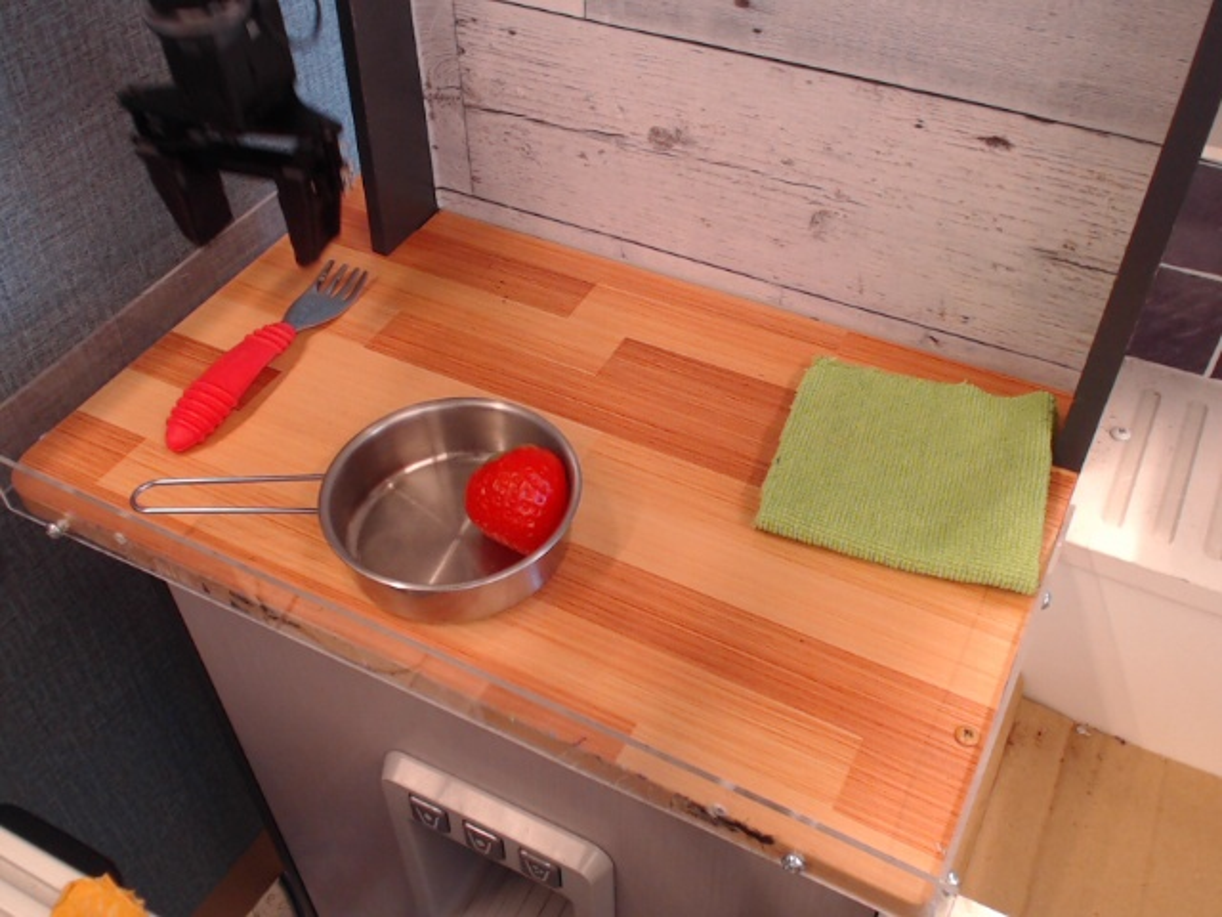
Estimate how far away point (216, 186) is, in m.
0.52
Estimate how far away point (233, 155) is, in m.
0.49
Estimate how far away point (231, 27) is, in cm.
43.7
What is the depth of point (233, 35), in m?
0.45
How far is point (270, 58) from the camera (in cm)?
47.3
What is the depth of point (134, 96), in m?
0.49
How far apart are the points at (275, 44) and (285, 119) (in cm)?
3.2
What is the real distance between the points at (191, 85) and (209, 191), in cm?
6.9
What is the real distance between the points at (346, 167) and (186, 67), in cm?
7.0
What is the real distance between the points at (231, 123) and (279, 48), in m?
0.04
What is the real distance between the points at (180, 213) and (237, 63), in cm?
8.4
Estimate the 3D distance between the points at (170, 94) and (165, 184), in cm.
3.7
